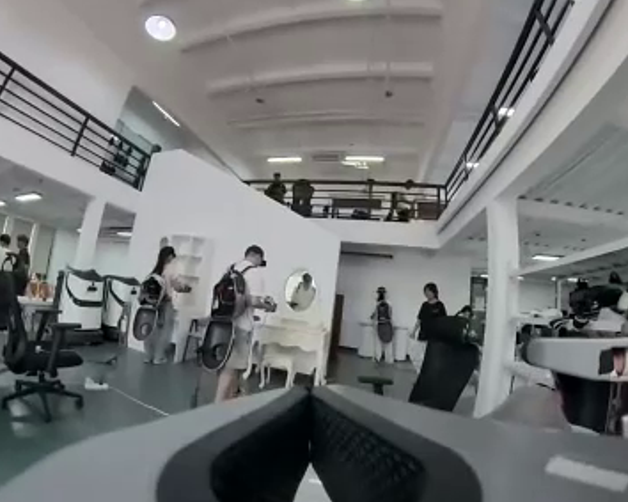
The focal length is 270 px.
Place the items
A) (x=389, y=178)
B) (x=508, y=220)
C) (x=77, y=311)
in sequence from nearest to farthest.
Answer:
(x=508, y=220) < (x=77, y=311) < (x=389, y=178)

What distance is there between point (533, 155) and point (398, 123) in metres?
6.151

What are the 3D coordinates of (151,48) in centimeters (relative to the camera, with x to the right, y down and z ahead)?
(-347.4, -440.7, 445.2)

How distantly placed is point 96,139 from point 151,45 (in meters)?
2.469

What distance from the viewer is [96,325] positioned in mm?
3301

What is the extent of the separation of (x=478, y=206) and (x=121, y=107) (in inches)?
251.55

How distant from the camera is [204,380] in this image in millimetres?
2908

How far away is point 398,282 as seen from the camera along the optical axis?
578.0cm

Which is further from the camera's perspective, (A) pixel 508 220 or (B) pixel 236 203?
(B) pixel 236 203

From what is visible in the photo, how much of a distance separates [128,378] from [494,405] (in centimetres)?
387.4

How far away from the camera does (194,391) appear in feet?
8.305

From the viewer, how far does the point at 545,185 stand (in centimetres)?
250.1

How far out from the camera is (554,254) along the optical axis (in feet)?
15.394

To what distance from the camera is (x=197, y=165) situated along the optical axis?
460.2 cm

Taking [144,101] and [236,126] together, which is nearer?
[144,101]

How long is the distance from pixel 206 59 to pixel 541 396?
7.965 m

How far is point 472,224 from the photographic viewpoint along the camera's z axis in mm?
3509

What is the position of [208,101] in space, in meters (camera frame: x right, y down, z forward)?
(-2.907, -4.161, 6.618)

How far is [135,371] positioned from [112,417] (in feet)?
3.948

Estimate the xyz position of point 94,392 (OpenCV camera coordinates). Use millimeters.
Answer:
(-2009, 1302, 1861)

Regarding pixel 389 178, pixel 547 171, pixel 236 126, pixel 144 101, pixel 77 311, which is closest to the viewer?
pixel 547 171

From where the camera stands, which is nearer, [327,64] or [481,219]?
[481,219]

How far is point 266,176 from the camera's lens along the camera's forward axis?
376.28 inches
